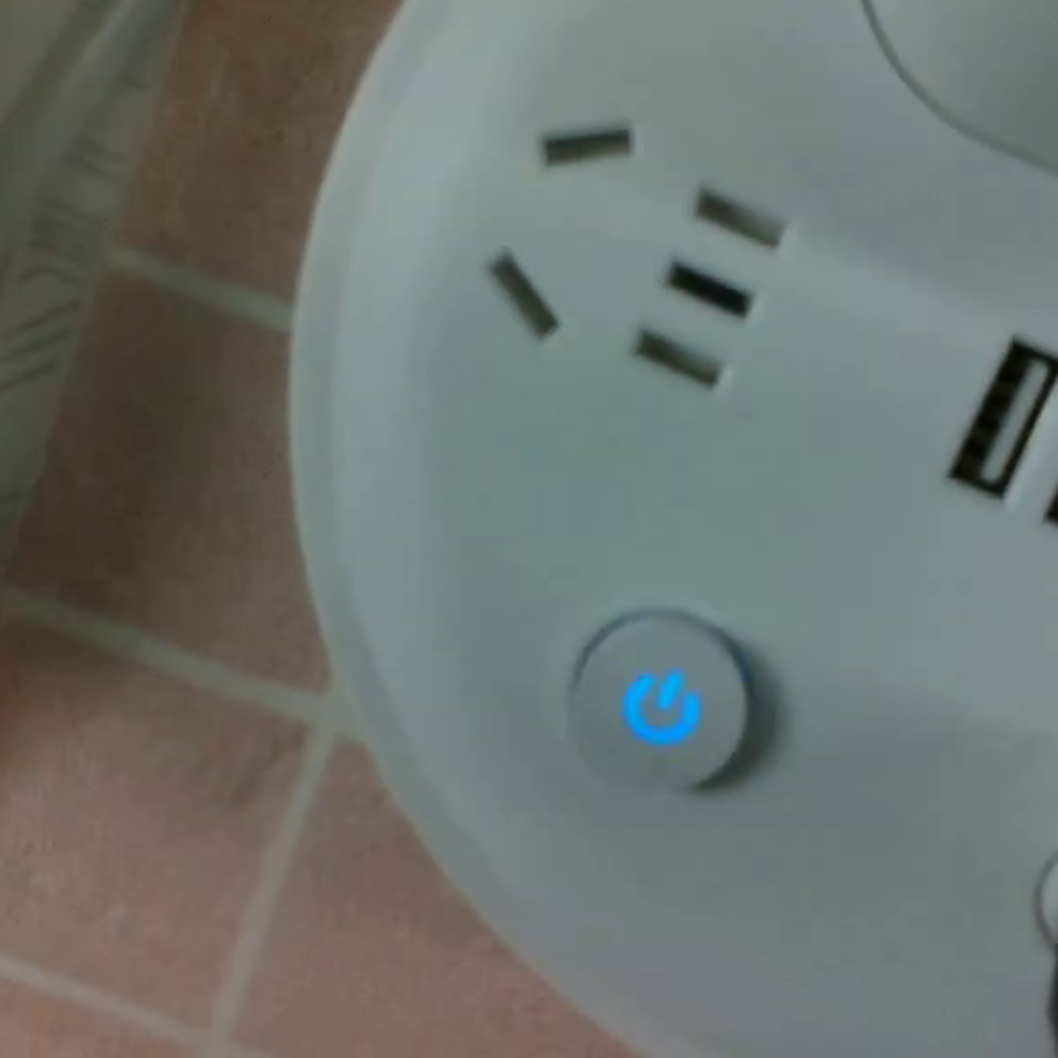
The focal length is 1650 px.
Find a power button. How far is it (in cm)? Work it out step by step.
Location: (658, 678)
Endpoints: (571, 700), (748, 700)
Span in the image = 748 - 571 = 177 px
Physical span: about 1.5 cm
Depth = focal length * physical span / span in the image = 1650 * 1.5 / 177 = 14.0 cm
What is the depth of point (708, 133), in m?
0.137
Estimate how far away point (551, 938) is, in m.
0.150
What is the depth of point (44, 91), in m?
0.165
